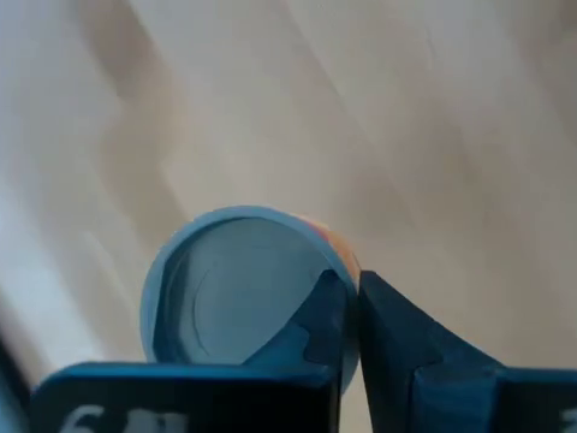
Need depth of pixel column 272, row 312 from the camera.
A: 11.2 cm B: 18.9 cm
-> A: 11.2 cm
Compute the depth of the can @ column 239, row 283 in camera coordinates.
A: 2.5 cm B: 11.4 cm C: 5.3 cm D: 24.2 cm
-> B: 11.4 cm
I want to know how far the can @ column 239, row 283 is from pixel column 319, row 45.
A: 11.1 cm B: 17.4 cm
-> B: 17.4 cm
